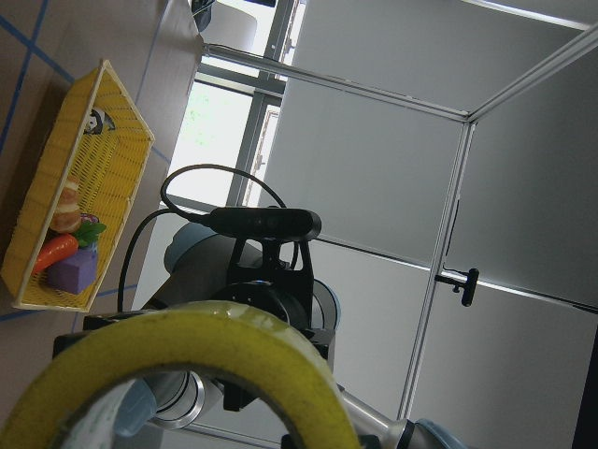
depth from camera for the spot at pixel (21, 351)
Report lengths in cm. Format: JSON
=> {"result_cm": 76.5}
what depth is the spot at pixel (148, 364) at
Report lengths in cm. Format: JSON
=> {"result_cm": 11.7}
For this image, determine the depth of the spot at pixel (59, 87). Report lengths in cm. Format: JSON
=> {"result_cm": 67.3}
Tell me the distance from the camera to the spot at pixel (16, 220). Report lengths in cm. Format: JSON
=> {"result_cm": 65.3}
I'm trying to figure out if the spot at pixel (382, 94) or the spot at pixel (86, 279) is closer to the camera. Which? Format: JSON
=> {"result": "spot at pixel (86, 279)"}
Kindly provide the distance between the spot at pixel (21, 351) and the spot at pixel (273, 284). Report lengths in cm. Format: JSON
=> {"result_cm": 65.5}
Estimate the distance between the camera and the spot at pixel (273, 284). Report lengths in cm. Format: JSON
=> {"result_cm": 34.6}
